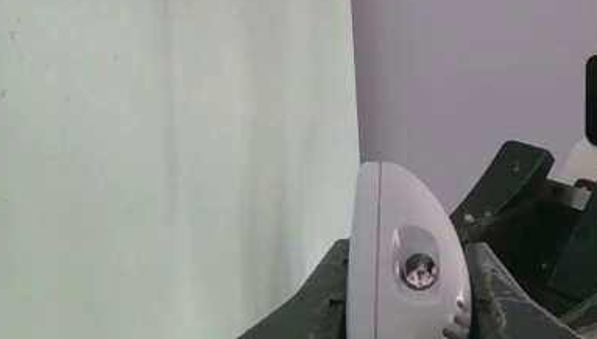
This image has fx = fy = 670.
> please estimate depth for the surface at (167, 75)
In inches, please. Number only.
17.6
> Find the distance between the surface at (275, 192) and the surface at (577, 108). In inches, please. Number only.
16.7
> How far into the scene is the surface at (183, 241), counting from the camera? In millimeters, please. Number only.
450
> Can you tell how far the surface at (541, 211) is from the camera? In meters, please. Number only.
0.257
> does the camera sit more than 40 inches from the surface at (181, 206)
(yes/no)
no
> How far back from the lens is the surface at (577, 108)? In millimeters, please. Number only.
788
